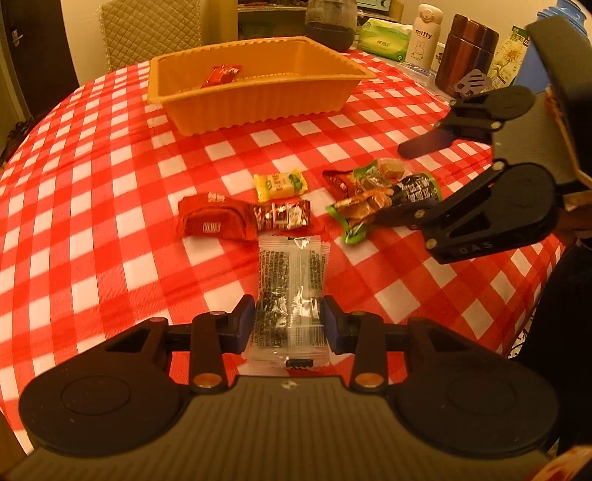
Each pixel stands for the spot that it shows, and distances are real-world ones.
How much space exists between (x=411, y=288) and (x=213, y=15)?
1412mm

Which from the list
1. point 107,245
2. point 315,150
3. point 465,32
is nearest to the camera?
point 107,245

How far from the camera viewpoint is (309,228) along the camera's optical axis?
22.7 centimetres

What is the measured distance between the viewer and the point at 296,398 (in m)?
0.055

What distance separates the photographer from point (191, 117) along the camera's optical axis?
0.872 feet

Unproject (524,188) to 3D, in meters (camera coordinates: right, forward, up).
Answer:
(0.129, 0.108, 0.025)

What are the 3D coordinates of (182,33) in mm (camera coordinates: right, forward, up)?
(-446, 877, 846)

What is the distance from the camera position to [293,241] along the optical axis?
0.169 metres

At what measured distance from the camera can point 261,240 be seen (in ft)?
0.555

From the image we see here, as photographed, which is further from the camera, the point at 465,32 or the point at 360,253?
the point at 465,32

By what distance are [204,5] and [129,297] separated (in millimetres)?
1422

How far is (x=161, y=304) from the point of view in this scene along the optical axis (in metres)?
0.178

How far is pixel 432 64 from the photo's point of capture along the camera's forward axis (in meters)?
0.561

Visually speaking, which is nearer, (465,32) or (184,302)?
(184,302)

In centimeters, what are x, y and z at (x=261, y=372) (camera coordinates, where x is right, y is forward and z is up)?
(-1.7, 15.3, -8.4)

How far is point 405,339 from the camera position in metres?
0.088

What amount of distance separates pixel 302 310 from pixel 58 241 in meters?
0.239

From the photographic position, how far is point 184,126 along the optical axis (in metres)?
0.274

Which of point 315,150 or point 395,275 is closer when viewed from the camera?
point 395,275

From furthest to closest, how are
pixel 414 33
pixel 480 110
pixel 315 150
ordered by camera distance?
1. pixel 414 33
2. pixel 315 150
3. pixel 480 110

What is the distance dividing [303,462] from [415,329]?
0.064 meters

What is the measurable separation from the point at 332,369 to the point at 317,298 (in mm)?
51

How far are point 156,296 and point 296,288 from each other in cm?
10.6
